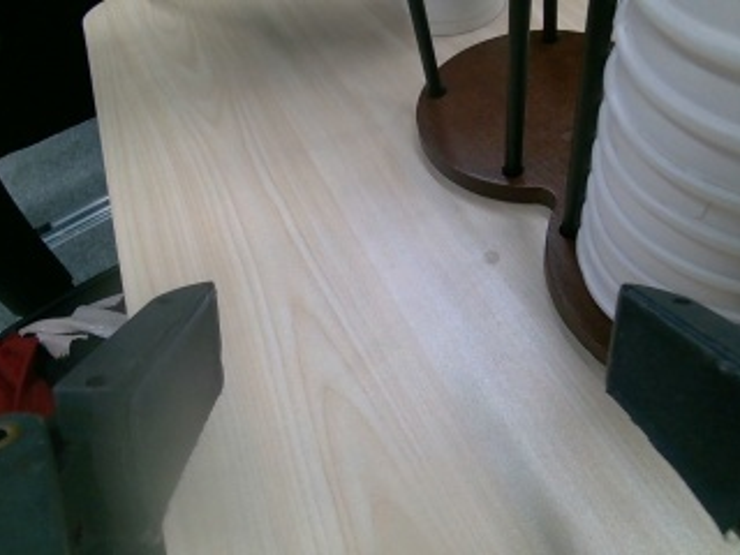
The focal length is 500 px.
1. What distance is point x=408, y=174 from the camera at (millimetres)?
The depth is 233 mm.
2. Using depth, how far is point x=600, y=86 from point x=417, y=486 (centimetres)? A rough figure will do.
Roughly 13 cm.
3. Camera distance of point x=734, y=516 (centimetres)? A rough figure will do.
Roughly 7 cm.
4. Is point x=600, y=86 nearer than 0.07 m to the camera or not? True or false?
False
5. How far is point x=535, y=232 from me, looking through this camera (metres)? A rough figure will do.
It's roughly 0.20 m from the lens.
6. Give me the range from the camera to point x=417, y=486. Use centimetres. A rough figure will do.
Looks like 16 cm.
